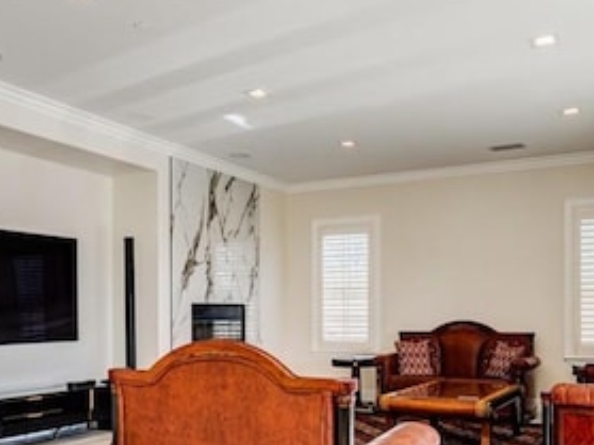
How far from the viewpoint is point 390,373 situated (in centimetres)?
686

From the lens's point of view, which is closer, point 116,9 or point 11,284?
point 116,9

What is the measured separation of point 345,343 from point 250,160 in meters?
2.58

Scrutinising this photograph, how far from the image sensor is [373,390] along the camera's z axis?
7.90 metres

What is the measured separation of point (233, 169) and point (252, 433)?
19.0ft

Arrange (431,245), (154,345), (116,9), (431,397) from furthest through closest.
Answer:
1. (431,245)
2. (154,345)
3. (431,397)
4. (116,9)

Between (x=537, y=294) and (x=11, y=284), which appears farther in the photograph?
(x=537, y=294)

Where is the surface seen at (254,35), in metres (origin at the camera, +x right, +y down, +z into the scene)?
(-0.25, -1.14, 4.30)

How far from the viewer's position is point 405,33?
4163 mm

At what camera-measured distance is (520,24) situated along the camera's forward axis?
3.98m

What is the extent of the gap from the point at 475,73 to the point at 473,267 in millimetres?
3236

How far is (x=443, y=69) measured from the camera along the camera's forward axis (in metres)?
4.70

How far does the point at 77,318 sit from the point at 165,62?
292cm

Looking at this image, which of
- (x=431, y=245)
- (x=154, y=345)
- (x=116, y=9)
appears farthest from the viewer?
(x=431, y=245)

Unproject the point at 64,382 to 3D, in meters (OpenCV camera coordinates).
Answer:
(-2.22, 1.56, 6.42)

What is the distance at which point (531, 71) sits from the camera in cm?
469

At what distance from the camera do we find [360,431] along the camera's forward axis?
6.07 meters

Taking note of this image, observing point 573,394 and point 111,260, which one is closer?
point 573,394

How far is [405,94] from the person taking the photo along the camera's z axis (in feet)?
17.2

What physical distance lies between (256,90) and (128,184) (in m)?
2.28

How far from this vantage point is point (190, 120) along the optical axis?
608cm

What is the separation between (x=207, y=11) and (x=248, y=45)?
48 centimetres

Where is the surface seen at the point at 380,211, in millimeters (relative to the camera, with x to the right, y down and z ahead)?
(1052, -113, 8189)
